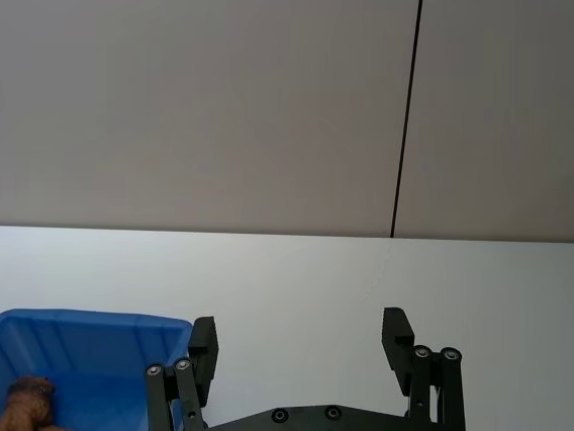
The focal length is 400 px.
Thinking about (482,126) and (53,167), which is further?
(53,167)

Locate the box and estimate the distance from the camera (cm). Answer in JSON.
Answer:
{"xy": [69, 324], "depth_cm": 34.1}

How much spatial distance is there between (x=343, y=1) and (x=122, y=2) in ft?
0.827

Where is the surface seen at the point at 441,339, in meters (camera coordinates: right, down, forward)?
(0.159, 0.128, 0.407)

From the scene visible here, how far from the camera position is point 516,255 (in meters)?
0.526

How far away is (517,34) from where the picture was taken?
0.435m

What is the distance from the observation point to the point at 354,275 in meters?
0.499

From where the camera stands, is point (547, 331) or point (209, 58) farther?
point (209, 58)

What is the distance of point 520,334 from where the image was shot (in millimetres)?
410

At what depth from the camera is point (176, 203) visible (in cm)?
58.5

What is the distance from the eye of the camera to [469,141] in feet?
1.632

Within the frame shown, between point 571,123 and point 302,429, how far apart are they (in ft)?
1.724

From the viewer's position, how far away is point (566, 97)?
460mm

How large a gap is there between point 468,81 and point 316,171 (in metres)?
0.211

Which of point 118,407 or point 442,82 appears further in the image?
point 442,82

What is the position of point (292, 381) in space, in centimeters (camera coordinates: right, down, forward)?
(0.5, 15.5, 36.7)

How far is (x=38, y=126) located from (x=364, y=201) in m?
0.459

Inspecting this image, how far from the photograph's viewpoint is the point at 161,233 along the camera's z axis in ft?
1.942
